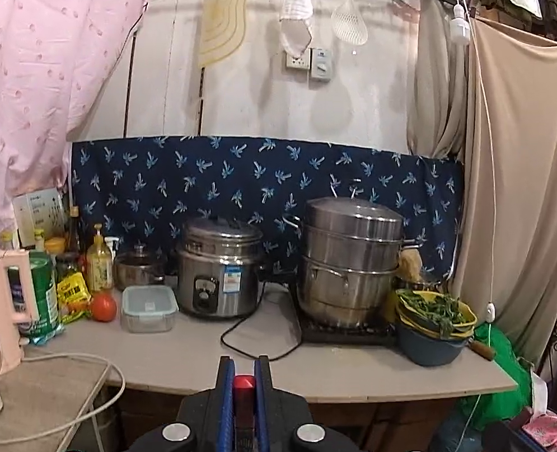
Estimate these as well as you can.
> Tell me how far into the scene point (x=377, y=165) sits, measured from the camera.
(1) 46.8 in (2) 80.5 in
(1) 46.8 in
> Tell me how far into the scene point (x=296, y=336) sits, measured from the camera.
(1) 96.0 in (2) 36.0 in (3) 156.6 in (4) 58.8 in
(2) 36.0 in
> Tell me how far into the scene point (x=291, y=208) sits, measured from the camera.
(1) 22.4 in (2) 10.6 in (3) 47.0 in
(3) 47.0 in
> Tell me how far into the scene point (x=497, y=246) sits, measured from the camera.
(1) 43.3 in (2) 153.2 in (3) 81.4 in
(1) 43.3 in
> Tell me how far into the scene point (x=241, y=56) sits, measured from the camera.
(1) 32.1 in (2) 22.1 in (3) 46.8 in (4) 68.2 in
(3) 46.8 in
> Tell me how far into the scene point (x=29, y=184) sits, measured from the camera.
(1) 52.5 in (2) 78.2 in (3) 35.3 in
(3) 35.3 in
